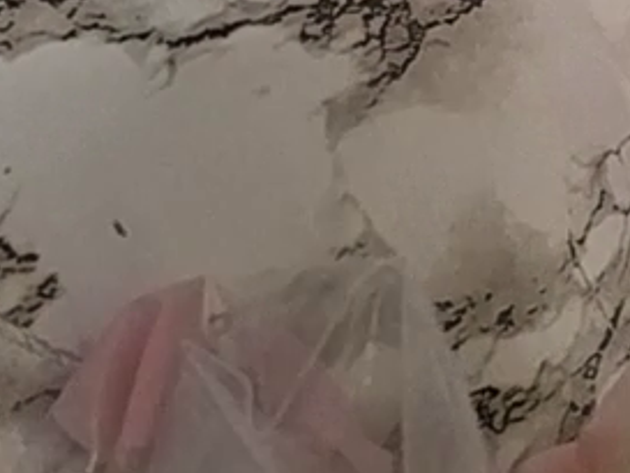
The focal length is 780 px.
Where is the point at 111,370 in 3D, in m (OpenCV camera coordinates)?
(-0.024, 0.016, 0.090)

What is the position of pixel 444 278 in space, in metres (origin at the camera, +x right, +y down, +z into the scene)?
(0.021, 0.007, 0.124)

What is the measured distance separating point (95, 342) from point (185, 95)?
0.035 m

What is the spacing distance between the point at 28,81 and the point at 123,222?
21 millimetres

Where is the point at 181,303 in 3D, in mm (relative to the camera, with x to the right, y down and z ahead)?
(-17, 8, 97)

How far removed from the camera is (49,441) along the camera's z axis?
8.4 centimetres

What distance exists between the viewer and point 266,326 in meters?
0.102

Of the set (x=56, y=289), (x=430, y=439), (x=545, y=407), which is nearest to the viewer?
(x=56, y=289)

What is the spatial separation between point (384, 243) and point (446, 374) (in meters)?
0.023

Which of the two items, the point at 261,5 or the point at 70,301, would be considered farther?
the point at 261,5

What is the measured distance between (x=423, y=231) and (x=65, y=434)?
0.064 metres

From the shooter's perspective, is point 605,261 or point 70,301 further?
point 605,261

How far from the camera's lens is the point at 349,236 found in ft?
0.375

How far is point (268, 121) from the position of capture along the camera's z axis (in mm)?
109

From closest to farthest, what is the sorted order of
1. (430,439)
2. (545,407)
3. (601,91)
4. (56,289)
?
(56,289)
(430,439)
(545,407)
(601,91)

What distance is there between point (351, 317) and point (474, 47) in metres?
0.060

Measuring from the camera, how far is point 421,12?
132mm

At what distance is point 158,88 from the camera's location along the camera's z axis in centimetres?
10.0

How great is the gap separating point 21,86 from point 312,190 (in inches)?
1.72

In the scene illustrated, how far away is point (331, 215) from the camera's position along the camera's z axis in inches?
4.44

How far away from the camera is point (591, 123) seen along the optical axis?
158 millimetres

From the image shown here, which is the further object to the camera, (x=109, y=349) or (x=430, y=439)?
(x=430, y=439)

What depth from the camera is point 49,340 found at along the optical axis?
86mm
